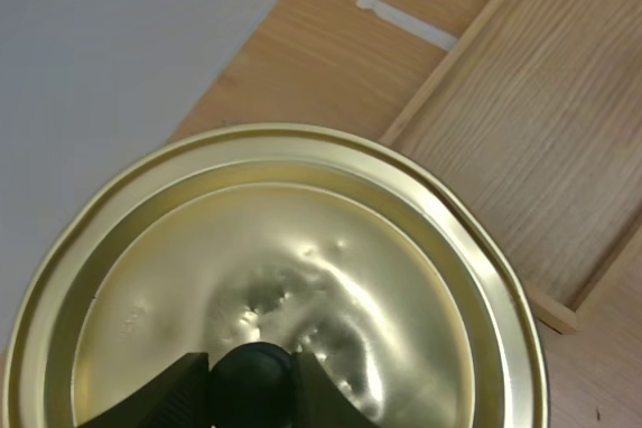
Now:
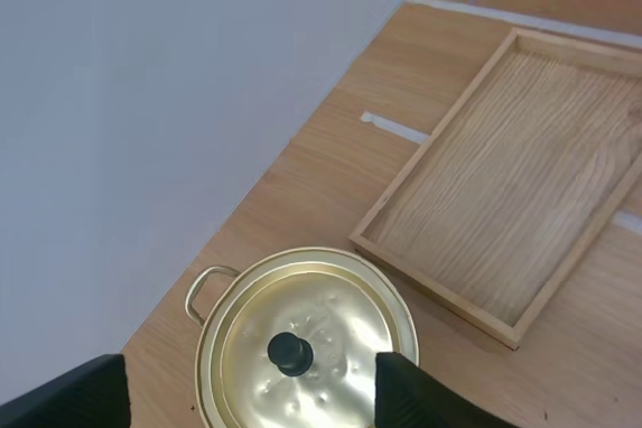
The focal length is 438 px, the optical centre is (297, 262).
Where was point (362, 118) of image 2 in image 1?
[358, 2]
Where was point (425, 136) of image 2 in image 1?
[447, 36]
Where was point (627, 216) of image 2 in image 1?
out of view
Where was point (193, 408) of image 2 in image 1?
hidden
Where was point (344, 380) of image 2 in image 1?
[373, 399]
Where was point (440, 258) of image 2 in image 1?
[473, 211]
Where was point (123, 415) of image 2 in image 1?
on the gripper
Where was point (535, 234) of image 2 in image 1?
[597, 184]
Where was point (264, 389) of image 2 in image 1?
hidden
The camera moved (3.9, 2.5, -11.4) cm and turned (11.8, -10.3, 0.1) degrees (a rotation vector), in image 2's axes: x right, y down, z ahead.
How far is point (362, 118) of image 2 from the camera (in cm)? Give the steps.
In image 1: (358, 2)
Lens distortion: small
Corrected for the turn = (358, 2) rotated by (-11.8, 10.3, -0.1) degrees = (431, 105)
Shift in x = 431 - 362 = 69 px
Pixels from centre = 431 - 297 = 134 px
Depth = (focal length * move right - pixels from centre * move ahead) / shift = (438 * 3.9 - 134 * (-11.4)) / 69 = (1708.2 - (-1527.6)) / 69 = 3235.8 / 69 = 46.9 cm
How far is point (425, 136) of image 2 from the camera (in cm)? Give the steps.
In image 1: (447, 36)
Lens distortion: small
Corrected for the turn = (447, 36) rotated by (-11.8, 10.3, -0.1) degrees = (525, 128)
Shift in x = 525 - 425 = 100 px
Pixels from centre = 525 - 297 = 228 px
Depth = (focal length * move right - pixels from centre * move ahead) / shift = (438 * 3.9 - 228 * (-11.4)) / 100 = (1708.2 - (-2599.2)) / 100 = 4307.4 / 100 = 43.1 cm
